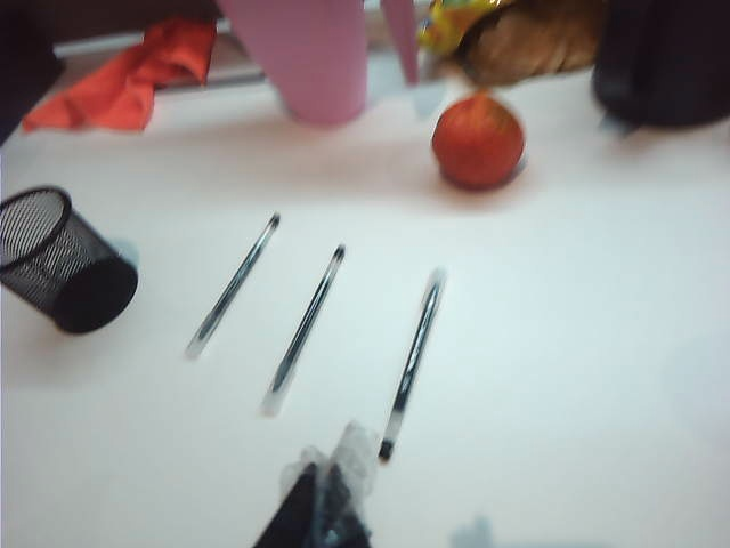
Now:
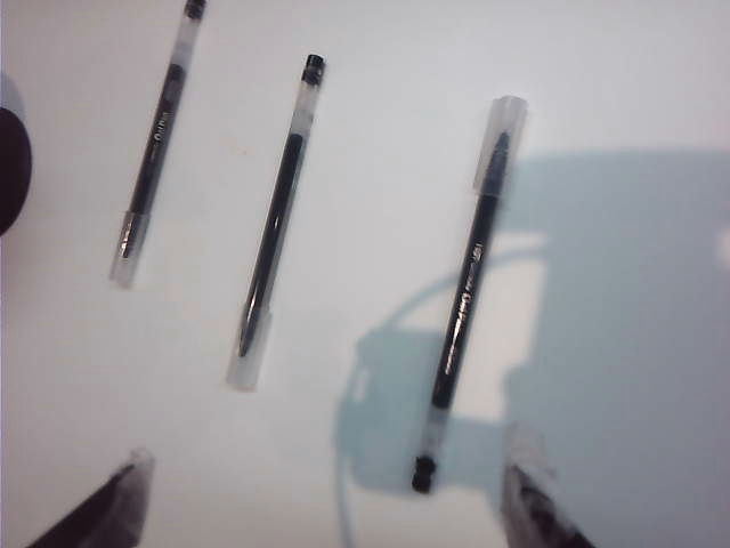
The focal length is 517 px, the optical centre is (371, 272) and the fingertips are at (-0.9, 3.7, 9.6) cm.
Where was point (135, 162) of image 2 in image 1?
[218, 290]
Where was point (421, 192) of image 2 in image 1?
[392, 308]
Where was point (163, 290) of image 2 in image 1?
[223, 358]
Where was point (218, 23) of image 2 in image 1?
[287, 230]
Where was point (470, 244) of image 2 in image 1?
[417, 330]
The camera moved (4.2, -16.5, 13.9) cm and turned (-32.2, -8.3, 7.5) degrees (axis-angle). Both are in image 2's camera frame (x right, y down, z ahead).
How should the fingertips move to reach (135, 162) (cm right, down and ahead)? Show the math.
Same point in image 1: (218, 290)
Lens distortion: small
With the camera's turn undone = (218, 290) rotated by (32.2, 8.3, -7.5) degrees = (266, -5)
Disparity in y = -5 - 162 = -167 px
Pixels from centre = -5 - 272 = -277 px
Depth = (focal length · move down - pixels from centre · move ahead) / disparity = (517 · (-16.5) - (-277) · 13.9) / (-167) = (-8530.5 - (-3850.3)) / (-167) = -4680.2 / (-167) = 28.0 cm
Right of the camera = (x - centre x) · depth / focal length = (135 - 371) · 28.0 / 517 = -12.8 cm
Down from the camera = (y - centre y) · depth / focal length = (162 - 272) · 28.0 / 517 = -6.0 cm
Offset = (right, down, depth) - fingertips = (-12.8, -6.0, 28.0) - (-0.9, 3.7, 9.6) = (-11.9, -9.7, 18.4) cm
Would the fingertips close on that exact spot? no
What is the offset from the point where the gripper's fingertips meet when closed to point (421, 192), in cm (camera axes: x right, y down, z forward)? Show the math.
Same point in image 1: (392, 308)
Lens distortion: small
With the camera's turn undone = (392, 308) rotated by (32.2, 8.3, -7.5) degrees = (462, -17)
Disparity in y = -17 - 192 = -209 px
Pixels from centre = -17 - 272 = -289 px
Depth = (focal length · move down - pixels from centre · move ahead) / disparity = (517 · (-16.5) - (-289) · 13.9) / (-209) = (-8530.5 - (-4017.1)) / (-209) = -4513.4 / (-209) = 21.6 cm
Right of the camera = (x - centre x) · depth / focal length = (421 - 371) · 21.6 / 517 = 2.1 cm
Down from the camera = (y - centre y) · depth / focal length = (192 - 272) · 21.6 / 517 = -3.3 cm
Offset = (right, down, depth) - fingertips = (2.1, -3.3, 21.6) - (-0.9, 3.7, 9.6) = (3.0, -7.0, 12.0) cm
Would the fingertips close on that exact spot? no
